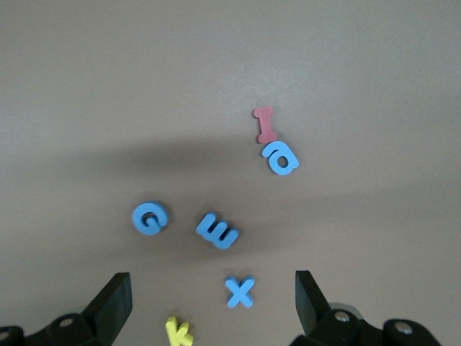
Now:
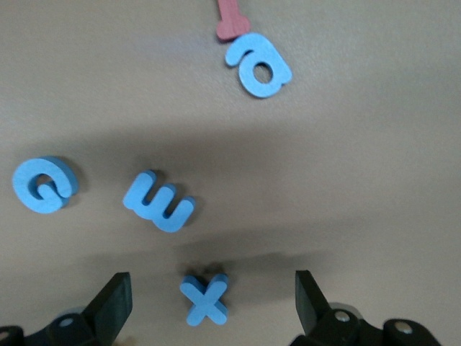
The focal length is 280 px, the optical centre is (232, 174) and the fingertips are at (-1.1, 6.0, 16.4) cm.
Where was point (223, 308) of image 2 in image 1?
[250, 296]
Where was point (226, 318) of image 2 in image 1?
[252, 303]
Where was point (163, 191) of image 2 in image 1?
[220, 224]
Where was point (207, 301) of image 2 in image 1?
[240, 292]
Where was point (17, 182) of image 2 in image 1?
[135, 216]
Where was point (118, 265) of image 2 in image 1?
[188, 268]
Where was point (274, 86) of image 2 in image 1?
[289, 169]
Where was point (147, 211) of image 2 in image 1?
[209, 236]
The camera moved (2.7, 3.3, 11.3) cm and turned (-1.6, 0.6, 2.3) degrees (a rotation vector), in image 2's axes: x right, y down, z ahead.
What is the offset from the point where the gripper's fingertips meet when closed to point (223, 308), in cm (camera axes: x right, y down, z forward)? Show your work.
In image 1: (250, 296)
Lens distortion: small
With the camera's turn undone = (250, 296) rotated by (1.6, -0.6, -2.3) degrees = (252, 286)
Shift in x = 252 - 223 = 29 px
Pixels from centre = 252 - 232 = 20 px
Depth = (focal length * move right - pixels from centre * move ahead) / shift = (280 * 2.7 - 20 * 11.3) / 29 = (756 - 226) / 29 = 530 / 29 = 18.3 cm
Right of the camera = (x - centre x) * depth / focal length = (223 - 232) * 18.3 / 280 = -0.6 cm
Down from the camera = (y - centre y) * depth / focal length = (308 - 174) * 18.3 / 280 = 8.8 cm
From the fingertips = (right, down, depth) - fingertips = (-0.6, 8.8, 18.3) - (-1.1, 6.0, 16.4) = (0.5, 2.8, 1.9) cm
If I closed now, would that point be between the fingertips? no
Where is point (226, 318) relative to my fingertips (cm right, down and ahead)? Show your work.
In image 1: (252, 303)
Lens distortion: small
With the camera's turn undone = (252, 303) rotated by (1.6, -0.6, -2.3) degrees = (254, 293)
Shift in x = 254 - 226 = 28 px
Pixels from centre = 254 - 232 = 22 px
Depth = (focal length * move right - pixels from centre * move ahead) / shift = (280 * 2.7 - 22 * 11.3) / 28 = (756 - 248.6) / 28 = 507.4 / 28 = 18.1 cm
Right of the camera = (x - centre x) * depth / focal length = (226 - 232) * 18.1 / 280 = -0.4 cm
Down from the camera = (y - centre y) * depth / focal length = (318 - 174) * 18.1 / 280 = 9.3 cm
From the fingertips = (right, down, depth) - fingertips = (-0.4, 9.3, 18.1) - (-1.1, 6.0, 16.4) = (0.7, 3.3, 1.7) cm
If I closed now, would that point be between the fingertips? no
